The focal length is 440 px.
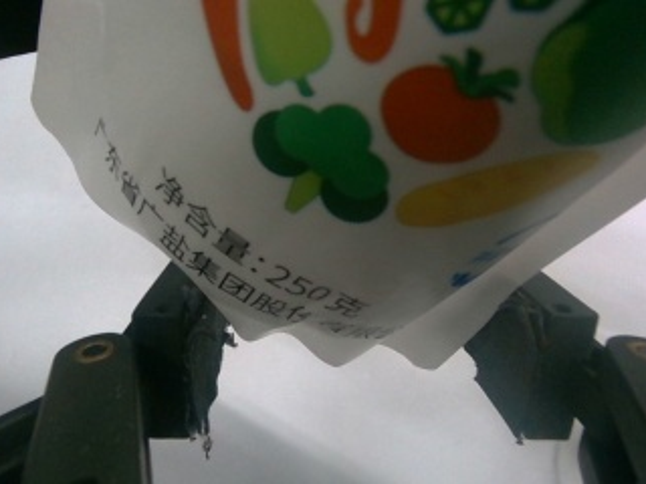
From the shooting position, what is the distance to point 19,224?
0.202 metres

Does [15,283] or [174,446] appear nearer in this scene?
[174,446]

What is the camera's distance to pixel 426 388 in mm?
162

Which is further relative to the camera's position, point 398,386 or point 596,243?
point 596,243

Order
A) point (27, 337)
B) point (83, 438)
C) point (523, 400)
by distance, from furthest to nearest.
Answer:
point (27, 337), point (523, 400), point (83, 438)

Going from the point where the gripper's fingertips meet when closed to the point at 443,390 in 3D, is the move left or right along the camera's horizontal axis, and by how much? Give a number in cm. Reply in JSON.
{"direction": "right", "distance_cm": 4.0}

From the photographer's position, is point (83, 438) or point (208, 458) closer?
point (83, 438)

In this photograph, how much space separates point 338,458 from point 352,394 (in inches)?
0.94

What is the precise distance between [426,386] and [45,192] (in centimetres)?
21.0

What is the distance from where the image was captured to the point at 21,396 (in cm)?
13.9

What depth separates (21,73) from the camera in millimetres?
340

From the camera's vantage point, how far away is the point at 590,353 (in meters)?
0.072

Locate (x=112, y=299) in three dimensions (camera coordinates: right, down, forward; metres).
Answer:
(-0.086, 0.023, 0.175)

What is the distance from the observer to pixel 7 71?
33.9 cm

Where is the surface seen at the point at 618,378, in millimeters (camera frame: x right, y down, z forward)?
(41, 19, 63)

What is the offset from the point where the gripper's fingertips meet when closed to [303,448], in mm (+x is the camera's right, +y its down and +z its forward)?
(-10, 59, 26)

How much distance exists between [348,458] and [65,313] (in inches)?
4.69

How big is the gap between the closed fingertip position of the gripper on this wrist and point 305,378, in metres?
0.064

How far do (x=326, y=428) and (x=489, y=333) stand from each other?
8.1 cm

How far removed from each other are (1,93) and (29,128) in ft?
0.218

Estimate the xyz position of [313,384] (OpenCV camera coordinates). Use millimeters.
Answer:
(-3, 51, 157)

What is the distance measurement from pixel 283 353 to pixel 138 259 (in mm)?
82

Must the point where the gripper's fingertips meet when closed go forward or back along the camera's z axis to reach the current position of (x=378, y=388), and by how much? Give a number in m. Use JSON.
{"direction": "forward", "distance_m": 0.047}

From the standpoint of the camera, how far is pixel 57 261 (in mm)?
188

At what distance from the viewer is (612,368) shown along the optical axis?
0.065m

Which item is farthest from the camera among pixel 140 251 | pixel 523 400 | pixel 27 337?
pixel 140 251

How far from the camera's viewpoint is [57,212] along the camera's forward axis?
0.213m
